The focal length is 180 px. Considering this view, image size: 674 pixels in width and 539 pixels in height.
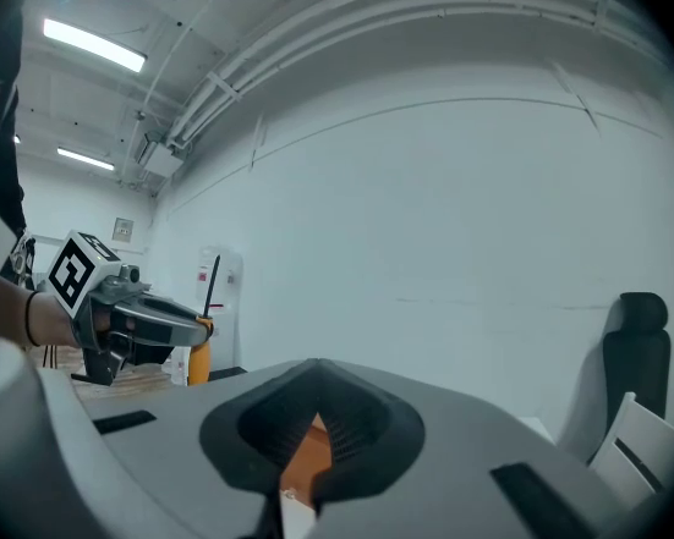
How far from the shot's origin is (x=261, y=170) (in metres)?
1.281

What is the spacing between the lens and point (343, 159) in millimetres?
960

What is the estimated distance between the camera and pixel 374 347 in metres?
0.786

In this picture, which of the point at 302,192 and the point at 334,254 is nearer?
the point at 334,254

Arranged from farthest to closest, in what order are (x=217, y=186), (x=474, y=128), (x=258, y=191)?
(x=217, y=186)
(x=258, y=191)
(x=474, y=128)

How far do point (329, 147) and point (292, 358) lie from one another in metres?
1.275

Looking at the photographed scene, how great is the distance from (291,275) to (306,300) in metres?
0.170

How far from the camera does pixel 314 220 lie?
0.996 metres

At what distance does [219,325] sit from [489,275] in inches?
58.67

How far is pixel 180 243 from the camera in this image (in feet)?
6.215

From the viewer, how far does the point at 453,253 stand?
27.19 inches

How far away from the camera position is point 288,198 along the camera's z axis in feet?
3.630

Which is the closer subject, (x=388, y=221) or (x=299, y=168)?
(x=388, y=221)

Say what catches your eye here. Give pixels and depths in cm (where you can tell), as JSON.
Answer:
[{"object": "screwdriver", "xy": [198, 364], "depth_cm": 16.4}, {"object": "box", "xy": [300, 460]}]

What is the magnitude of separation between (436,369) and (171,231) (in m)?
3.386

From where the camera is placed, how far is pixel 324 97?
1.093 m

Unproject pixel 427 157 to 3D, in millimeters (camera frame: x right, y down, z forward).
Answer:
(439, -534, 761)

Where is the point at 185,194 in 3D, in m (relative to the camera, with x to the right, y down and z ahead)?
(-2.156, -1.072, 2.051)
